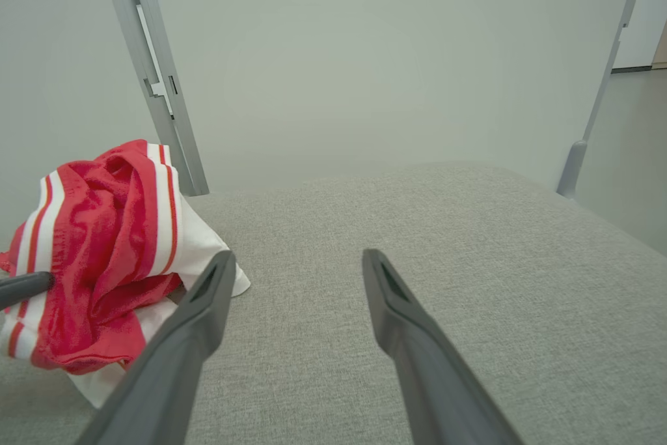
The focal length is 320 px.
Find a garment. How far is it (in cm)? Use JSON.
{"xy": [104, 254], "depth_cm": 19.7}
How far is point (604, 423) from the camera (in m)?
0.163
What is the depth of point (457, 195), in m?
0.378
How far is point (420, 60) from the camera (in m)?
0.671
